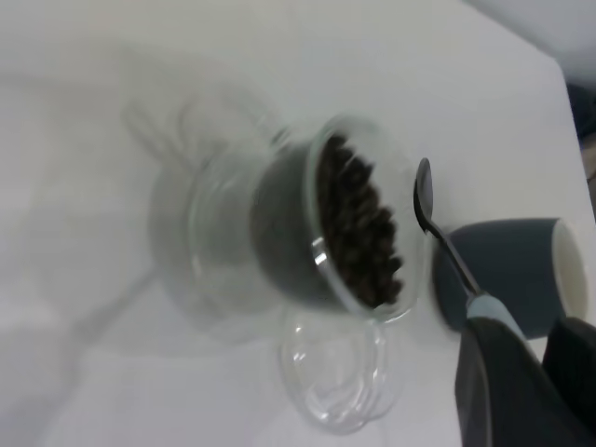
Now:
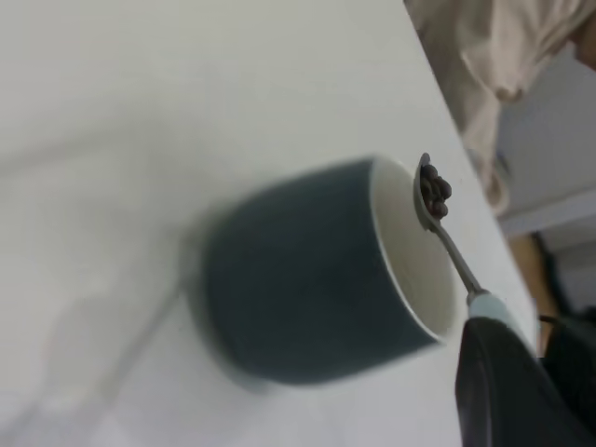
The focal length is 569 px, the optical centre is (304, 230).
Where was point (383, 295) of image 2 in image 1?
[550, 289]
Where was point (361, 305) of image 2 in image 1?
[535, 293]
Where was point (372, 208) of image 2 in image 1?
[554, 243]
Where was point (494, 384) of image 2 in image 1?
on the gripper
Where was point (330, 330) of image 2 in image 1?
[511, 304]
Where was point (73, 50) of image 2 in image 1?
[405, 129]
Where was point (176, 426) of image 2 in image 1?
[410, 332]
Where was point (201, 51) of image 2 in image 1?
[454, 146]
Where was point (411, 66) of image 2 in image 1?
[575, 198]
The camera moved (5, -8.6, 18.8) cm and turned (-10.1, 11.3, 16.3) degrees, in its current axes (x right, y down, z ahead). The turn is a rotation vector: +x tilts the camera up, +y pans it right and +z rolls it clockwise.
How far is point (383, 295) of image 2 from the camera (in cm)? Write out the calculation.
In image 1: (550, 289)
Lens distortion: small
Without the rotation = (550, 289) rotated by (10.1, -11.3, -16.3) degrees = (420, 137)
Parallax in y = 137 - 295 = -158 px
Pixels from centre = 137 - 230 = -93 px
Depth = (focal length * move down - pixels from centre * move ahead) / parallax = (569 * (-8.6) - (-93) * 18.8) / (-158) = (-4893.4 - (-1748.4)) / (-158) = -3145 / (-158) = 19.9 cm
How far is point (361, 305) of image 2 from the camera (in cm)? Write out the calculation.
In image 1: (535, 293)
Lens distortion: small
Without the rotation = (535, 293) rotated by (10.1, -11.3, -16.3) degrees = (408, 144)
Parallax in y = 144 - 305 = -161 px
Pixels from centre = 144 - 230 = -86 px
Depth = (focal length * move down - pixels from centre * move ahead) / parallax = (569 * (-8.6) - (-86) * 18.8) / (-161) = (-4893.4 - (-1616.8)) / (-161) = -3276.6 / (-161) = 20.4 cm
